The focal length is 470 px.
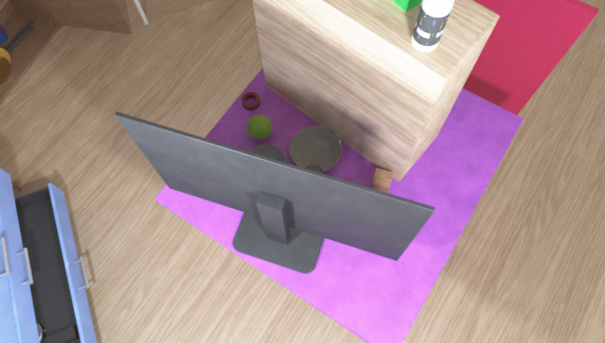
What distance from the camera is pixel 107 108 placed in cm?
218.6

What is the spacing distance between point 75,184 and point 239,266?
32.12 inches

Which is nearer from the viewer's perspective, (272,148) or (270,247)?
(270,247)

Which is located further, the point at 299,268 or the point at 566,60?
the point at 566,60

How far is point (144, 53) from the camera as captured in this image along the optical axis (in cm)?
231.0

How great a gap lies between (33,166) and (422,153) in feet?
5.601

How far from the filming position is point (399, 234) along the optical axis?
0.922 metres

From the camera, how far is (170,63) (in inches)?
89.84

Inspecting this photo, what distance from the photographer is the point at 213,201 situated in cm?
114.8

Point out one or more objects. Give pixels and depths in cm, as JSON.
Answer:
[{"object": "cube", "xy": [382, 180], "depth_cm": 121.7}, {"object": "plate", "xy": [316, 148], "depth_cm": 130.4}, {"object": "monitor", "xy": [280, 199], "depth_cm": 95.2}]

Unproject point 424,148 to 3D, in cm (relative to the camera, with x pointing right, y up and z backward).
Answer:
(32.7, 6.2, -125.6)

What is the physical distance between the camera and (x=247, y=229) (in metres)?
1.208

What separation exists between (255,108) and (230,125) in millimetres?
89

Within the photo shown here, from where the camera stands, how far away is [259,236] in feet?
3.938

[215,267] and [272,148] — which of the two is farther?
[215,267]

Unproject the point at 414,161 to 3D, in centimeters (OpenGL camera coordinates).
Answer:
(29.7, 2.6, -125.1)

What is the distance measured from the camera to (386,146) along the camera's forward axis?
1163mm

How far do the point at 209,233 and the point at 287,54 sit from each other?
49.5 cm
